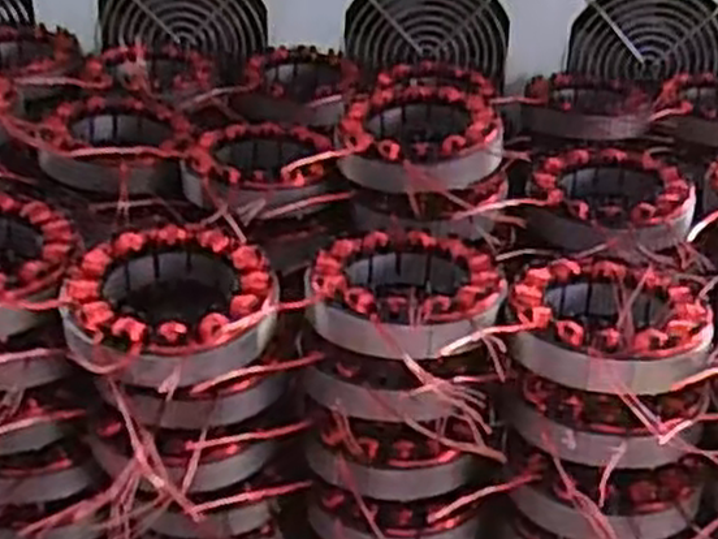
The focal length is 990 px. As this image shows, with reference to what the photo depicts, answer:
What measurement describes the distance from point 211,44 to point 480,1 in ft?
0.622

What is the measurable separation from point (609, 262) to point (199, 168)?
214 millimetres

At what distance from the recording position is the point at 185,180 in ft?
1.755

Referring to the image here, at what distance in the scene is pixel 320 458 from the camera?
442mm

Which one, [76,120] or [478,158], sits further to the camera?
[76,120]

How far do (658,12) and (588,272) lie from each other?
0.314 metres

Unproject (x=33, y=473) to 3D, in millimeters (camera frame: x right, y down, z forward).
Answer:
(-150, 94, 470)

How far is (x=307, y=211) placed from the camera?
1.738 feet

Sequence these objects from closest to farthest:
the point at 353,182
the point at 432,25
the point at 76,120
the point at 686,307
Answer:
the point at 686,307 < the point at 353,182 < the point at 76,120 < the point at 432,25

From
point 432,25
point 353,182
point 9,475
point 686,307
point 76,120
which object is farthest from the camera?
point 432,25

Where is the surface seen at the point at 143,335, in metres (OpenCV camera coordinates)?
(-0.085, 0.026, 0.398)

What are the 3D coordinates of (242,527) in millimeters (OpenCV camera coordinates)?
(-55, 123, 478)

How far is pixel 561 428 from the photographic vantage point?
1.317 feet

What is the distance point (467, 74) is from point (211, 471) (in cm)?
35.2

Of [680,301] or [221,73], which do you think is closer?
[680,301]

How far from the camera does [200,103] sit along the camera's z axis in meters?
0.627

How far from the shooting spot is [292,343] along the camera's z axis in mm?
449

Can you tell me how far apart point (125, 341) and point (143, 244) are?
6.7cm

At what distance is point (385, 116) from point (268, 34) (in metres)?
0.196

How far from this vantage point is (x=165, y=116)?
0.595 meters

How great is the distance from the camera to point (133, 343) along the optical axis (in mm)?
393

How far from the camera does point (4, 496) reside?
0.454m
